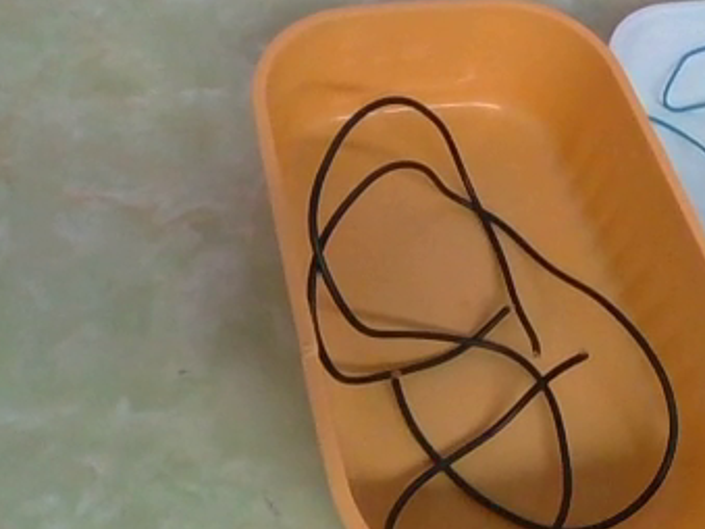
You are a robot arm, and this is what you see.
Q: What forward distance along the gripper's axis separates the fingertips from the orange bin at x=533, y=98 in cm?
A: 31.1
Q: How far to the side of the end effector does the orange bin lie in cm? Count right as positive.
A: 6.7
